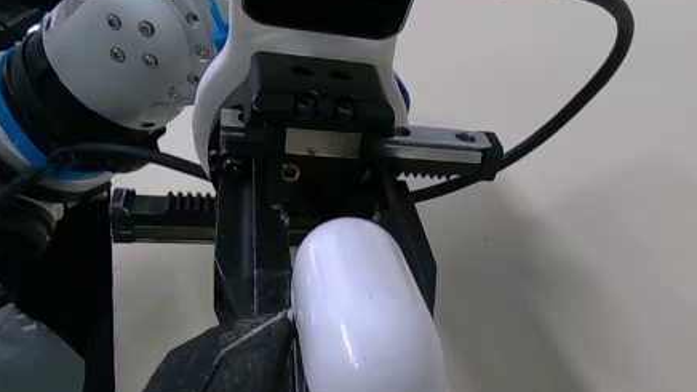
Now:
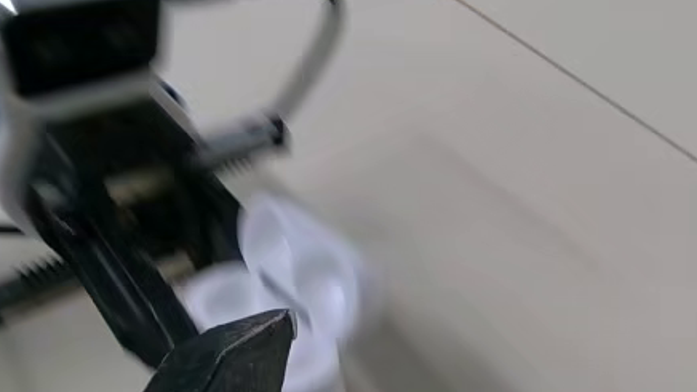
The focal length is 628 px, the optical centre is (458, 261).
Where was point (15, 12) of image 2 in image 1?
moved
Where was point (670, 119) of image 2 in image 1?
out of view
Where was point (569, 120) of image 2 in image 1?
out of view
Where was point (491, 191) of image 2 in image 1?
out of view
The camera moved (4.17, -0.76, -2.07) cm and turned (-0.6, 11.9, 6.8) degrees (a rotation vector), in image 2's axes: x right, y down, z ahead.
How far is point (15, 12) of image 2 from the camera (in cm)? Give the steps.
Same point in image 1: it moved, so can't triangulate
Depth ≈ 13.8 cm
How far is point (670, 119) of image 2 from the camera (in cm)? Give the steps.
Same point in image 1: out of view, so can't triangulate
Depth ≈ 31.3 cm
